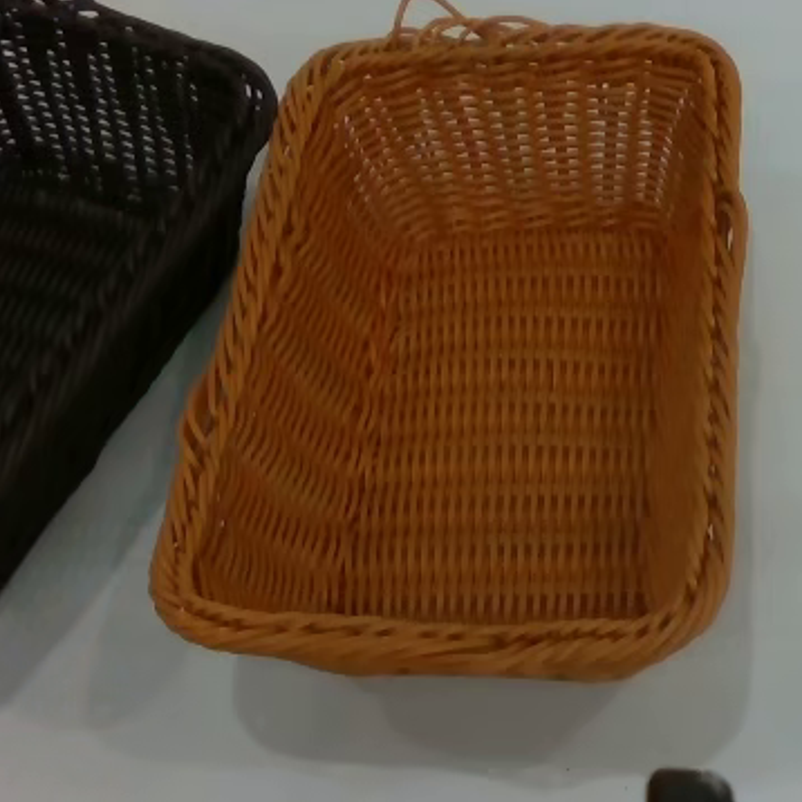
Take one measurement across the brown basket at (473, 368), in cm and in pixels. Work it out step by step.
Real size ≈ 20.2 cm
Opposite edges: (229, 307), (736, 386)
Size in pixels = √((736 − 229)² + (386 − 307)²) = 513 px
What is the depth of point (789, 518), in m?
0.55
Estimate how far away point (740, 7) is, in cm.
73.4
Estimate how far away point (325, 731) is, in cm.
52.2
